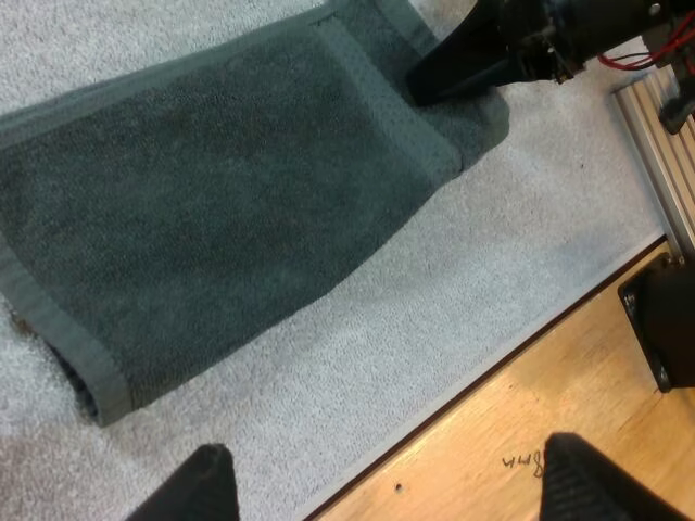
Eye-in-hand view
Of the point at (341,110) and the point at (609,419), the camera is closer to the point at (341,110).
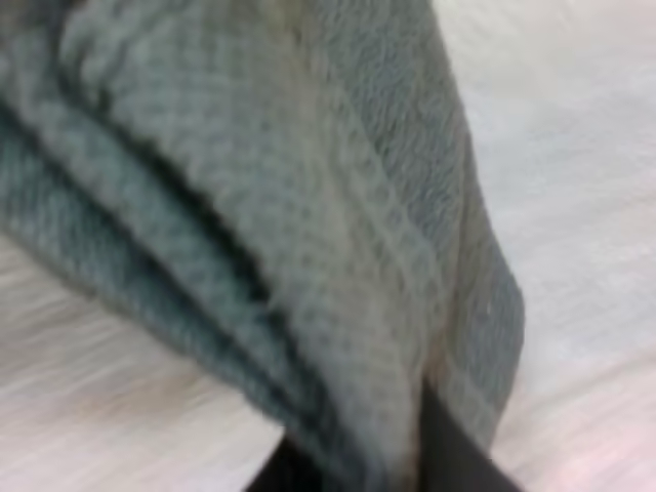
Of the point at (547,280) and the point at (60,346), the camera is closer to the point at (60,346).
